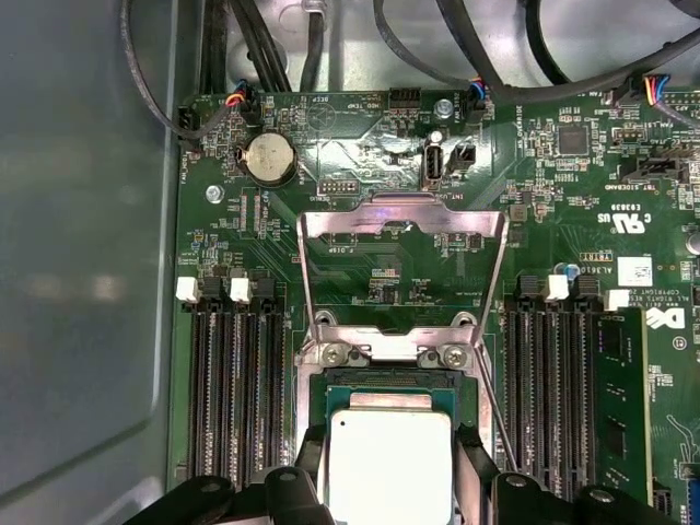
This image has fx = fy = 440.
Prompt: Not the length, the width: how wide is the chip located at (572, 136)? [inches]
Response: 0.5 in

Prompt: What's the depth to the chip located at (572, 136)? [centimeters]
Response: 17.3 cm

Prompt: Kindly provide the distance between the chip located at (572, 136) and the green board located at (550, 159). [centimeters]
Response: 1.3 cm

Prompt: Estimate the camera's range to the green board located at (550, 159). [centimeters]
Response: 17.4 cm

